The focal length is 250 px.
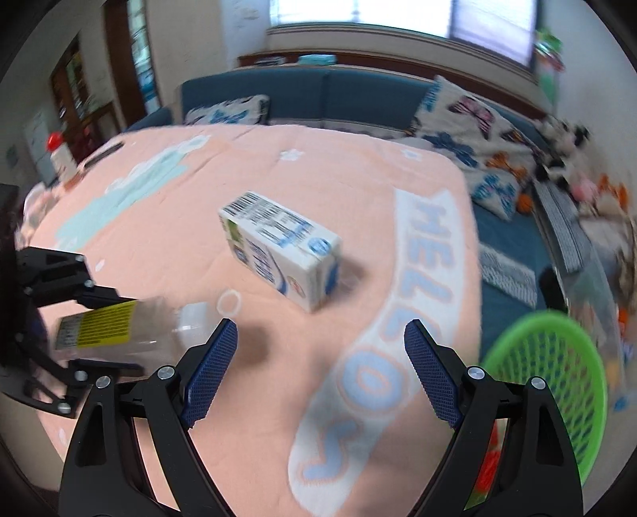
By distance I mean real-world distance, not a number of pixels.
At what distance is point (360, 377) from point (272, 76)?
1.377 metres

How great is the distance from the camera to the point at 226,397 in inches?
6.29

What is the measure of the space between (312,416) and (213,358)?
0.360 feet

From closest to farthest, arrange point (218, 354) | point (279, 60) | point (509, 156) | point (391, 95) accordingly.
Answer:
point (218, 354), point (509, 156), point (391, 95), point (279, 60)

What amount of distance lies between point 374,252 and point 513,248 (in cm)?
73.9

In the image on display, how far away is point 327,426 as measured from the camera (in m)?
0.149

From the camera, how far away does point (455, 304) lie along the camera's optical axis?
21.1cm

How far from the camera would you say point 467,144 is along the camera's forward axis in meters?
0.790

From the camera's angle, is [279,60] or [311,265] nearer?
[311,265]

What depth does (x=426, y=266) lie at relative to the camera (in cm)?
24.3

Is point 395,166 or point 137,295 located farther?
point 395,166

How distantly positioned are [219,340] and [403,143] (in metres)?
0.975

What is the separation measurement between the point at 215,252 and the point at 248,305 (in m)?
0.080

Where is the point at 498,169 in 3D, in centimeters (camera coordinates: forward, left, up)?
(76.3, -72.8, 35.7)

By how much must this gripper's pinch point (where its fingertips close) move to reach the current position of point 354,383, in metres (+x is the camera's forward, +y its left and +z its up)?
(0.042, -0.025, -0.062)

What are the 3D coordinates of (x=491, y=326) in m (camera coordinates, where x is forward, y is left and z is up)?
(0.492, -0.429, -0.176)

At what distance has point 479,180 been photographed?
77.8 centimetres

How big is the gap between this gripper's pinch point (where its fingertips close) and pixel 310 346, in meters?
0.072

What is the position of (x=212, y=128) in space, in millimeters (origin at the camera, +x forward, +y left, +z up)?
(493, 264, 310)

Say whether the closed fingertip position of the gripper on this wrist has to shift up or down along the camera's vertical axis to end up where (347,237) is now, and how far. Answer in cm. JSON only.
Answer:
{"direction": "up", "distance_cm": 5.8}

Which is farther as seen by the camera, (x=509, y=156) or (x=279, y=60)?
(x=279, y=60)

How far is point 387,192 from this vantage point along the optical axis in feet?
1.053

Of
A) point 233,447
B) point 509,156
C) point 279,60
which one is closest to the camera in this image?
point 233,447

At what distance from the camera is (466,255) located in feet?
0.821

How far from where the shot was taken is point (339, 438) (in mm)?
143

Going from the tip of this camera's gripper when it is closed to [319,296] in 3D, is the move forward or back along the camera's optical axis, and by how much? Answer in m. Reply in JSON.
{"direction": "forward", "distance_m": 0.066}

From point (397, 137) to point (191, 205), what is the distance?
40.40 inches
